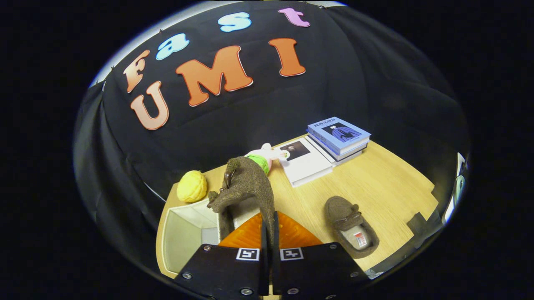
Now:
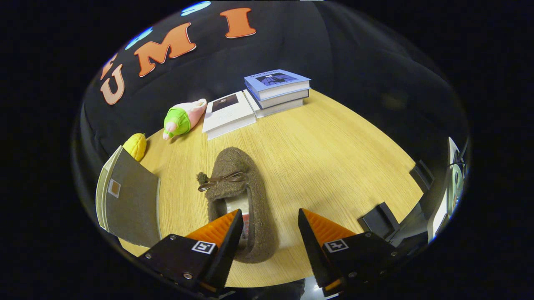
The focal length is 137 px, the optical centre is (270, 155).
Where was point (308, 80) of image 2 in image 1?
[368, 135]
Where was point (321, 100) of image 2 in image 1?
[372, 147]
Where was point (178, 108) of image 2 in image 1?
[258, 155]
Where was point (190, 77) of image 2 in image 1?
[248, 117]
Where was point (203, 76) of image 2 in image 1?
[262, 117]
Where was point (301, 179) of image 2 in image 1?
[376, 212]
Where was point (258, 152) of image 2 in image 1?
[346, 197]
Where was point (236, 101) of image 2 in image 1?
[306, 150]
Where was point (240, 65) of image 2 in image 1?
[295, 108]
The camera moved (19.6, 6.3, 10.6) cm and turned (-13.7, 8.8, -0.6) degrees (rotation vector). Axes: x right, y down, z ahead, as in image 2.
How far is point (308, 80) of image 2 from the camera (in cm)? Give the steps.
In image 1: (368, 135)
Lens distortion: too large to triangulate
Depth by eye ~ 32.9 cm
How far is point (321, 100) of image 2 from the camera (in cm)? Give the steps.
In image 1: (372, 147)
Lens distortion: too large to triangulate
Depth by eye ~ 41.9 cm
